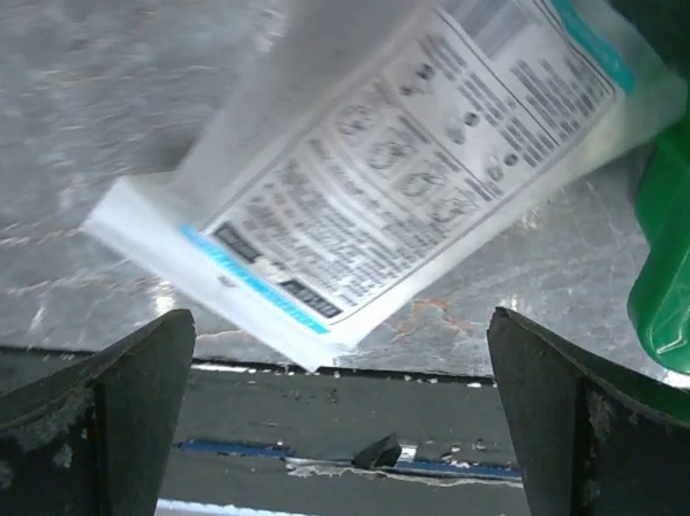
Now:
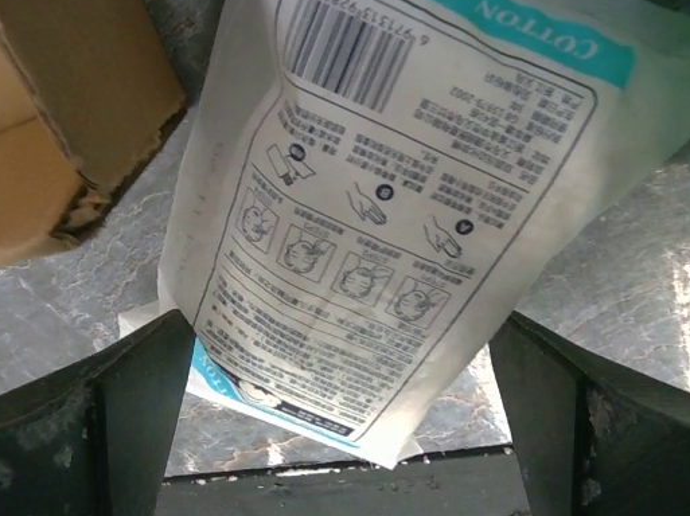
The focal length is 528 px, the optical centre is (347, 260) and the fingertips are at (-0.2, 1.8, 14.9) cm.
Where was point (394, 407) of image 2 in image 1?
[388, 296]
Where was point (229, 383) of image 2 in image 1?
[235, 259]
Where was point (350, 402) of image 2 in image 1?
[354, 285]
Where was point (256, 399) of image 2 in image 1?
[264, 274]
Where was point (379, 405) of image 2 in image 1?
[378, 291]
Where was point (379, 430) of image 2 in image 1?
[358, 318]
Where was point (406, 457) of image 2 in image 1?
[321, 367]
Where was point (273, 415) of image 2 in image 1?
[262, 294]
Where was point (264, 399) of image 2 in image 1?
[274, 275]
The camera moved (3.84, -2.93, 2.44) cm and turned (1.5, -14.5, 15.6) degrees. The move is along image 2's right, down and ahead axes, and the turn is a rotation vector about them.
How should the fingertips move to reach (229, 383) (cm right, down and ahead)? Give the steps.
In image 1: (235, 259)
Lens distortion: small
With the camera's turn undone = (235, 259) rotated by (-1.5, 14.5, -15.6) degrees = (374, 284)
Disparity in x = 374 - 229 = 145 px
Pixels from centre = 374 - 347 = 27 px
Depth = (focal length * move right - pixels from centre * move ahead) / disparity = (528 * 3.84 - 27 * 2.44) / 145 = (2027.52 - 65.88) / 145 = 1961.64 / 145 = 13.5 cm
Right of the camera = (x - centre x) * depth / focal length = (229 - 347) * 13.5 / 528 = -3.0 cm
Down from the camera = (y - centre y) * depth / focal length = (383 - 260) * 13.5 / 528 = 3.1 cm
Offset = (right, down, depth) - fingertips = (-3.0, 3.1, 13.5) - (-0.2, 1.8, 14.9) = (-2.8, 1.3, -1.4) cm
Would closing now pinch that exact spot? maybe
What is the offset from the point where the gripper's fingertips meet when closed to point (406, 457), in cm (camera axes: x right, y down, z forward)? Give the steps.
In image 1: (321, 367)
Lens distortion: small
With the camera's turn undone = (321, 367) rotated by (-1.5, 14.5, -15.6) degrees = (488, 369)
Disparity in y = 369 - 457 = -88 px
Pixels from centre = 369 - 260 = 109 px
Depth = (focal length * move down - pixels from centre * move ahead) / disparity = (528 * (-2.93) - 109 * 2.44) / (-88) = (-1547.04 - 265.96) / (-88) = -1813 / (-88) = 20.6 cm
Right of the camera = (x - centre x) * depth / focal length = (406 - 347) * 20.6 / 528 = 2.3 cm
Down from the camera = (y - centre y) * depth / focal length = (457 - 260) * 20.6 / 528 = 7.7 cm
Offset = (right, down, depth) - fingertips = (2.3, 7.7, 20.6) - (-0.2, 1.8, 14.9) = (2.5, 5.9, 5.7) cm
Would closing now pinch that exact spot? no
